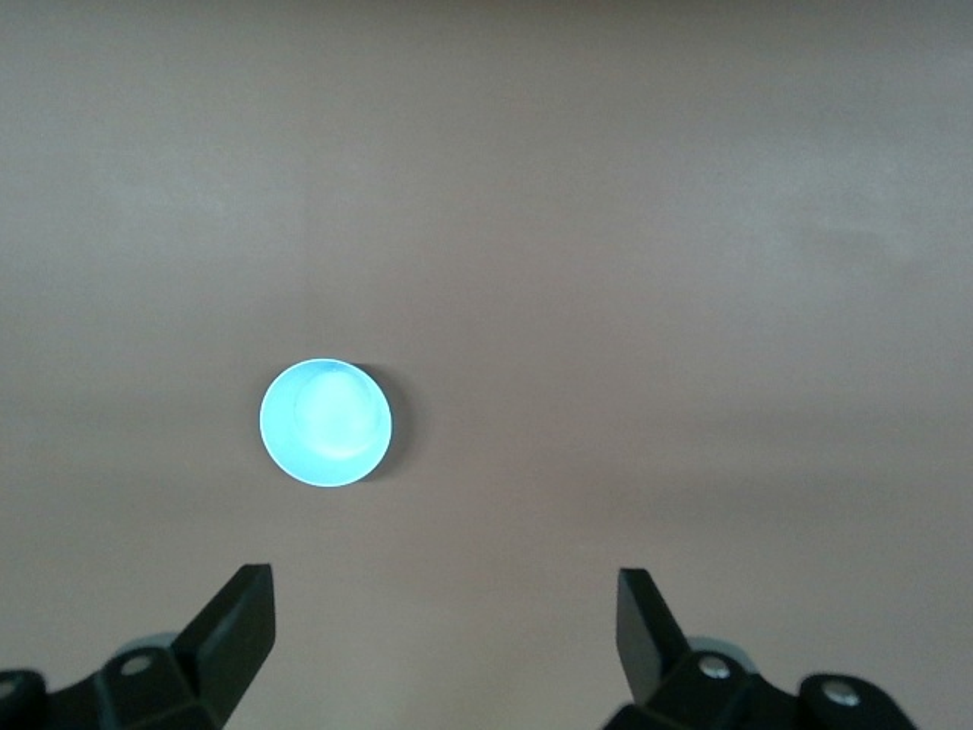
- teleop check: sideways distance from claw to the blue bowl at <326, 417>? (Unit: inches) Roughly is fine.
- For the blue bowl at <326, 417>: 6 in to the left.
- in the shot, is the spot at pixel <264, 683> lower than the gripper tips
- Yes.
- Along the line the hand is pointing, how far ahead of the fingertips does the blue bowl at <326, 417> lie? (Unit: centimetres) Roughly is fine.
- Approx. 41 cm.
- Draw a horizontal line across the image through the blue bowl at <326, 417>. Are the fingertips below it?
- Yes.
